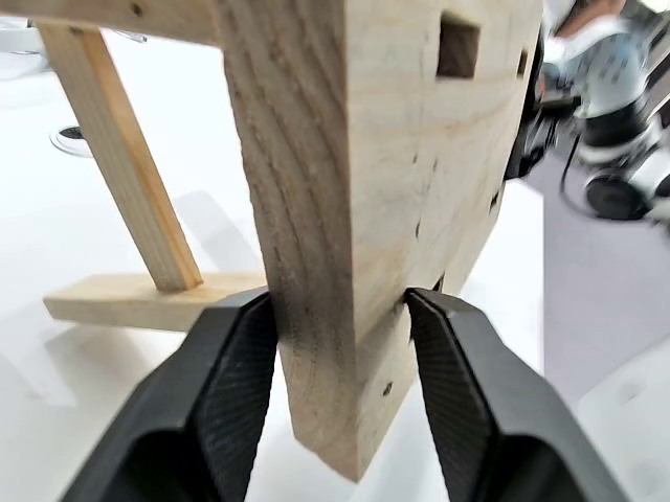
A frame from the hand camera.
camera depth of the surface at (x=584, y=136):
0.33 metres
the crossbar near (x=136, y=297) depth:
0.16 metres
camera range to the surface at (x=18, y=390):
0.19 metres
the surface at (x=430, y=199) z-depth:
0.10 metres
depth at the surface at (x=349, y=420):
0.10 metres
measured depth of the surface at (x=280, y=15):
0.05 metres
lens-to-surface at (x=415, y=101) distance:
0.07 metres
